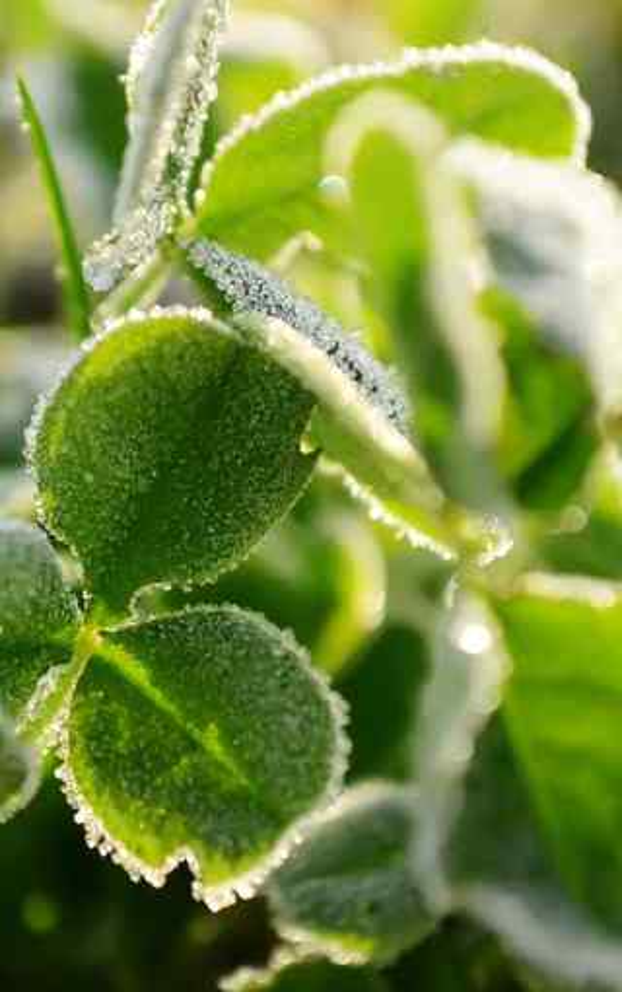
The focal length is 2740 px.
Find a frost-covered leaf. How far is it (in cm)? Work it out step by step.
Pixel: (424, 281)
Edge pixels: (374, 94), (483, 506)
Size in pixels = sqrt((483 - 374)^2 + (506 - 94)^2) = 426 px
Physical size ≈ 2.2 cm
Distance = focal length * physical size / size in pixels = 2740 * 2.2 / 426 = 14.2 cm
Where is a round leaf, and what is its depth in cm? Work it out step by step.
Pixel: (168, 454)
Edge pixels: (82, 563), (249, 349)
Size in pixels = sqrt((249 - 82)^2 + (563 - 349)^2) = 271 px
Physical size ≈ 1.3 cm
Distance = focal length * physical size / size in pixels = 2740 * 1.3 / 271 = 13.1 cm
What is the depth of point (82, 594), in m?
0.13
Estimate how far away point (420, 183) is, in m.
0.14
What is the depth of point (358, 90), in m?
0.14
